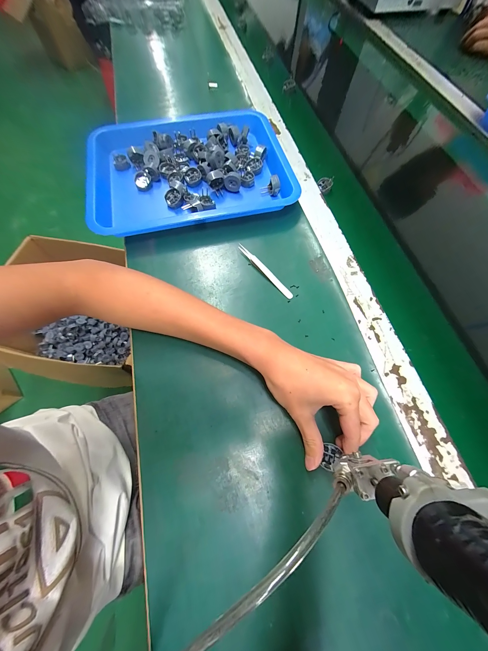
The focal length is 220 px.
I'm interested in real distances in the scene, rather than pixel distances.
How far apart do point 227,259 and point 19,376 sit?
46.93 inches

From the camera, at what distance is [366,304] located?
31.1 cm

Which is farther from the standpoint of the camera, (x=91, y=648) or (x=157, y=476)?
(x=91, y=648)

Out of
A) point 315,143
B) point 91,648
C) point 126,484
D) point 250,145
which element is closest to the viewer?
point 126,484

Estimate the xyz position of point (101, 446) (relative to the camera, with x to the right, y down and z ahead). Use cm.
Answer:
(-24.6, 20.9, 37.9)

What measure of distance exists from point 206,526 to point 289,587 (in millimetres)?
93

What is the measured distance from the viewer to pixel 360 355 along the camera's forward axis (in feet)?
0.926

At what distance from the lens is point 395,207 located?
3.614ft

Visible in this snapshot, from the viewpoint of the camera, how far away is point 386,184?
3.438 ft

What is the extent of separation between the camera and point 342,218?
43.1cm

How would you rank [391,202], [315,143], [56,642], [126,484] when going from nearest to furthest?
[56,642], [126,484], [315,143], [391,202]

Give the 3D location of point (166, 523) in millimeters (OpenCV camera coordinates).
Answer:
(-77, 196, 217)

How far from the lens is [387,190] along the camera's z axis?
1.066m

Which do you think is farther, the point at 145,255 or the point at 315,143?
the point at 315,143

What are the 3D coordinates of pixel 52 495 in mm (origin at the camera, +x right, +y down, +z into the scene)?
(-211, 187, 242)

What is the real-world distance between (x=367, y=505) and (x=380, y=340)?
0.607 feet

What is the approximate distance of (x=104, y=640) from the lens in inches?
28.68

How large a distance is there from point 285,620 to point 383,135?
1616mm

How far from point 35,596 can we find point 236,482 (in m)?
0.201

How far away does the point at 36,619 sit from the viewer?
185 millimetres

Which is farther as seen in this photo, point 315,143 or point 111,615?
point 111,615

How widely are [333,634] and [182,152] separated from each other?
66.3 centimetres

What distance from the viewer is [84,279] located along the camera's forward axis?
24.0cm
